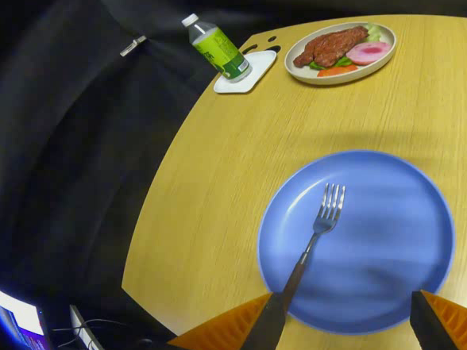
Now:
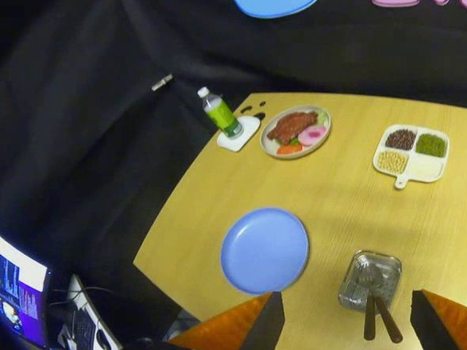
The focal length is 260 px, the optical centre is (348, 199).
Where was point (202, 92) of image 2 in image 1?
[190, 20]
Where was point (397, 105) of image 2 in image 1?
[466, 22]
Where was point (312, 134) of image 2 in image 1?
[368, 50]
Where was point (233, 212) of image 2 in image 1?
[260, 178]
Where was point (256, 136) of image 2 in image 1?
[275, 68]
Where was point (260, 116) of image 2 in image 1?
[273, 49]
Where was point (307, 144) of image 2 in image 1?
[366, 62]
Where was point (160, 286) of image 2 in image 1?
[163, 320]
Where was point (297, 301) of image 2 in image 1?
hidden
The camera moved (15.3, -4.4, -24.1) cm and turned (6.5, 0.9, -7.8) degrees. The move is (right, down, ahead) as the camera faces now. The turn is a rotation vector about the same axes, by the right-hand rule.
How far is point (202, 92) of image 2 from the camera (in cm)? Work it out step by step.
Match in image 1: (190, 20)
Lens distortion: too large to triangulate
Estimated depth: about 55.9 cm
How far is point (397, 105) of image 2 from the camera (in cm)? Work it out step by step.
Match in image 1: (466, 22)
Lens distortion: too large to triangulate
Estimated depth: about 66.6 cm
